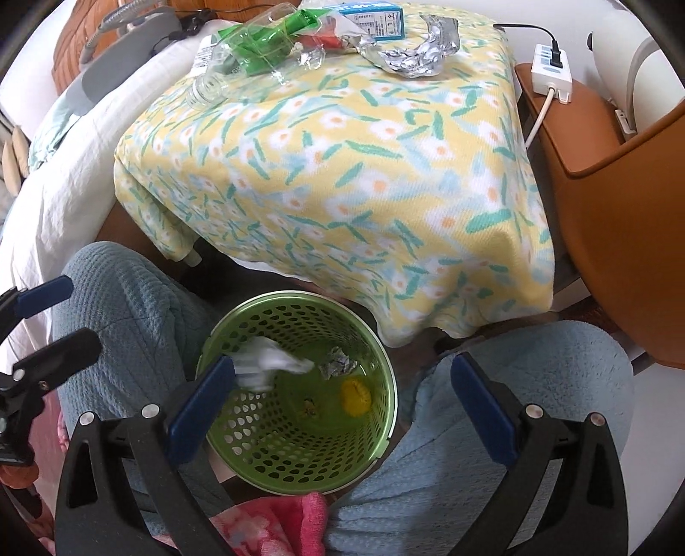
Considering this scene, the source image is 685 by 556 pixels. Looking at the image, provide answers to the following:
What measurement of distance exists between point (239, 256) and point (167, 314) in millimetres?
127

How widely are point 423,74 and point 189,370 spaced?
1.390 ft

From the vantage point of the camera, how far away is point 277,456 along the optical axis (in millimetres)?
337

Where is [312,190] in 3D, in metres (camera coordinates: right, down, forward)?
(-0.016, -0.050, 0.137)

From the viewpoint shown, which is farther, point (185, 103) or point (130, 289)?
point (130, 289)

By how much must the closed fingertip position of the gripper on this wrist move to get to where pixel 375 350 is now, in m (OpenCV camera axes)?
(0.037, 0.041, 0.163)

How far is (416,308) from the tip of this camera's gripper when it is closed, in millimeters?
78

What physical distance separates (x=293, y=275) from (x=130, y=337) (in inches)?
8.25

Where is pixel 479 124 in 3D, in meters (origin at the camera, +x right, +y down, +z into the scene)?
(0.078, -0.089, 0.115)

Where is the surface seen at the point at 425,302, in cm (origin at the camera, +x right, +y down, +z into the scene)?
(5.6, 1.4, 17.1)

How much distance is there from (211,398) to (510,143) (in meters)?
0.199

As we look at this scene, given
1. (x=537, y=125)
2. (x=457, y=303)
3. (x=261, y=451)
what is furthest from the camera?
(x=261, y=451)

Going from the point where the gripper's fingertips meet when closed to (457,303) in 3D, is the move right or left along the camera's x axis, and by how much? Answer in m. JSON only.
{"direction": "right", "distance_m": 0.076}

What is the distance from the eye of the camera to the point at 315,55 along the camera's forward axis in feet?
0.535

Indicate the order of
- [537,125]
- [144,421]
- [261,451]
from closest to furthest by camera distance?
[144,421] < [537,125] < [261,451]

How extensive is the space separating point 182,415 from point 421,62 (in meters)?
0.239

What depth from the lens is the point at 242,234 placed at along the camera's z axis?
25.3 centimetres

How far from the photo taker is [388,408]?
26.8cm

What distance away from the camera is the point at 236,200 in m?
0.185

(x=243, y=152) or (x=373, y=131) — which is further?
(x=243, y=152)

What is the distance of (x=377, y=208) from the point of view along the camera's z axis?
0.413 ft

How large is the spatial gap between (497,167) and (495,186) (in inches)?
0.55

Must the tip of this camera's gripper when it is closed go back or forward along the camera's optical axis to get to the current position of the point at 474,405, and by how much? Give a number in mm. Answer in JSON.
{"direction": "back", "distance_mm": 47}

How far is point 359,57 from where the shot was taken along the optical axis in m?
0.166

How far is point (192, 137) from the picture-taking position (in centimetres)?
15.5

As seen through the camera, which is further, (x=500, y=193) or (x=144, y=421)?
(x=500, y=193)

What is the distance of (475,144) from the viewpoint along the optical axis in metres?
0.110
